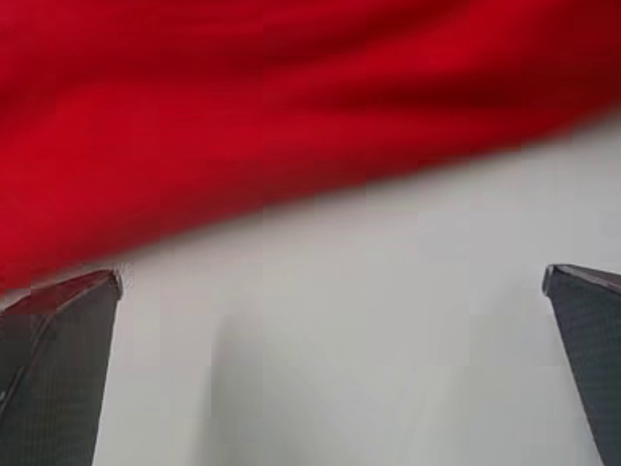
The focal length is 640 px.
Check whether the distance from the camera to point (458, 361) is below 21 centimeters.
yes
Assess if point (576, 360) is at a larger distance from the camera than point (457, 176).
no
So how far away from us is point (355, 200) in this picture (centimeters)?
approx. 12.4 centimeters
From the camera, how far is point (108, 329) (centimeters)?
approx. 9.2 centimeters
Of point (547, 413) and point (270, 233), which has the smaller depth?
point (547, 413)
